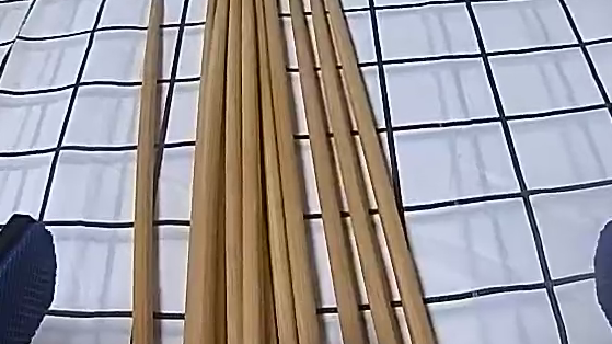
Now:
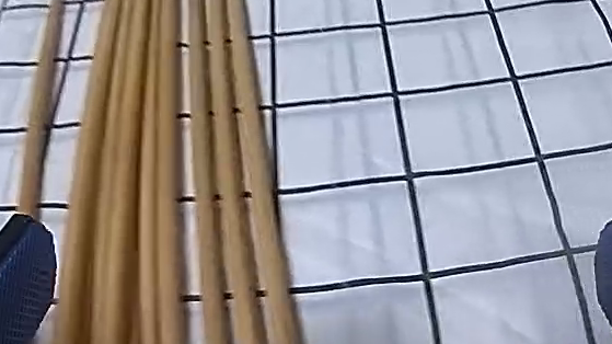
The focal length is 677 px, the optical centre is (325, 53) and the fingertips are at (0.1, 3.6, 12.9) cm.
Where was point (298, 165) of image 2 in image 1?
[419, 184]
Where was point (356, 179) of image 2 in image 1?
[475, 196]
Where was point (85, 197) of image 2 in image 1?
[210, 214]
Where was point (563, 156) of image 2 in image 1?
out of view
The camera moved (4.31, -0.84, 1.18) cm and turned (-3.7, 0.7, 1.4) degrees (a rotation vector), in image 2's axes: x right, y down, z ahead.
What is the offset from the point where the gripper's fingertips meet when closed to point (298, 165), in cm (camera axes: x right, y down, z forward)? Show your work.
Same point in image 1: (419, 184)
Lens distortion: small
Without the rotation = (419, 184) rotated by (3.7, -0.7, -1.4) degrees = (412, 137)
Disparity in x = 412 - 298 = 114 px
Pixels from centre = 412 - 325 = 87 px
Depth = (focal length * move right - pixels from centre * move ahead) / disparity = (677 * 4.31 - 87 * 1.18) / 114 = (2917.87 - 102.66) / 114 = 2815.21 / 114 = 24.7 cm
Right of the camera = (x - centre x) * depth / focal length = (298 - 325) * 24.7 / 677 = -1.0 cm
Down from the camera = (y - centre y) * depth / focal length = (165 - 53) * 24.7 / 677 = 4.1 cm
Offset = (right, down, depth) - fingertips = (-1.0, 4.1, 24.7) - (0.1, 3.6, 12.9) = (-1.1, 0.5, 11.8) cm
Between the fingers? no
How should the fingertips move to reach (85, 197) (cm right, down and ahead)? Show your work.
Same point in image 1: (210, 214)
Lens distortion: too large to triangulate
Depth: about 23.4 cm
Right of the camera: about -8.8 cm
Down from the camera: about 5.3 cm
Offset = (right, down, depth) - fingertips = (-8.8, 5.3, 23.4) - (0.1, 3.6, 12.9) = (-8.9, 1.7, 10.5) cm
Between the fingers? no
